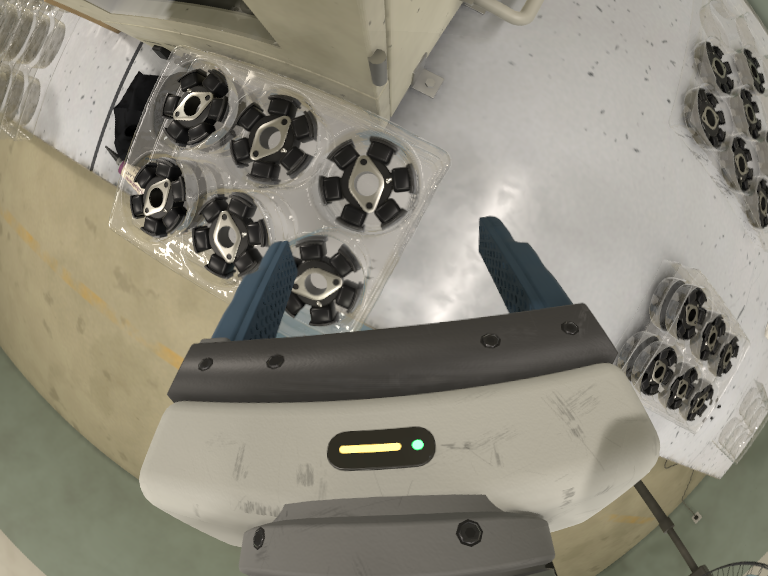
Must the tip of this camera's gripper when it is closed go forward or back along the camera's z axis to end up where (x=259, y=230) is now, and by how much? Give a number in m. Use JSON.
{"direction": "forward", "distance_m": 0.065}

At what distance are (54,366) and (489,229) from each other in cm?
260.4

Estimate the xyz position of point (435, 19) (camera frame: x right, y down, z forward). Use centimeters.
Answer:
(3.8, -19.7, 18.2)

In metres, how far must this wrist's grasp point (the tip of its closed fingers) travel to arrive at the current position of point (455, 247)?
0.171

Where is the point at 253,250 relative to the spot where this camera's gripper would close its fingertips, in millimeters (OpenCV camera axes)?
(-103, -8, 79)

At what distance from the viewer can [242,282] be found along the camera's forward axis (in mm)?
130

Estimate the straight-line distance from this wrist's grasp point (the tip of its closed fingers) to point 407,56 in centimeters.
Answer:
13.4

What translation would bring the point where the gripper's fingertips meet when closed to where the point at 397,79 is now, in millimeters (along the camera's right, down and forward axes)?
(9, -124, 35)

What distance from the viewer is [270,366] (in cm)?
7.2

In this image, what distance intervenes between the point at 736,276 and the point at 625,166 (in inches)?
12.81

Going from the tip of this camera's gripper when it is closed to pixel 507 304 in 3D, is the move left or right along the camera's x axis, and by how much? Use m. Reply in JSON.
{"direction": "right", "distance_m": 0.049}

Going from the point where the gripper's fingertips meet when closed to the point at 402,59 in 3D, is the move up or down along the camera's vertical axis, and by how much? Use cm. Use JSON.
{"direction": "up", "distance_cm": 12.3}

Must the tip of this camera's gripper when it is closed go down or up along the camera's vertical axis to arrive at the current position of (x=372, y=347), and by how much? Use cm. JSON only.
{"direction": "down", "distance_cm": 3.5}

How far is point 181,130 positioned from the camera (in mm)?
207

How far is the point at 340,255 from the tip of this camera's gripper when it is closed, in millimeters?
76

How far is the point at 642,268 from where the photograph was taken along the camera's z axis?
315 mm

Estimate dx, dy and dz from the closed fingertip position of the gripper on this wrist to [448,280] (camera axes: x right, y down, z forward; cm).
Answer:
(6.5, 1.4, 16.4)

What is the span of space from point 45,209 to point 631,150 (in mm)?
2310

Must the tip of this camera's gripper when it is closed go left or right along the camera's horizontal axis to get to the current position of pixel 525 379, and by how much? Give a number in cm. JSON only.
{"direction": "right", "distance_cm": 2.9}

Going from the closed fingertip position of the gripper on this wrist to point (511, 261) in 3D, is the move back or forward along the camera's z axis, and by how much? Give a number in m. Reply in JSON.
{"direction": "back", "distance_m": 0.044}
